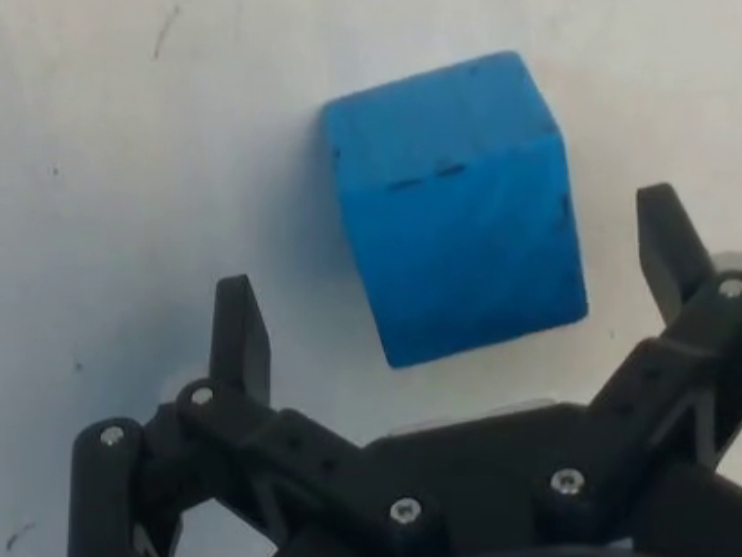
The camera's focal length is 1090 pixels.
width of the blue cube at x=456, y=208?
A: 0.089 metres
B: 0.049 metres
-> B
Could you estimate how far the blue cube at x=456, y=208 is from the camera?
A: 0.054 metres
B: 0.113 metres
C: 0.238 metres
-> C
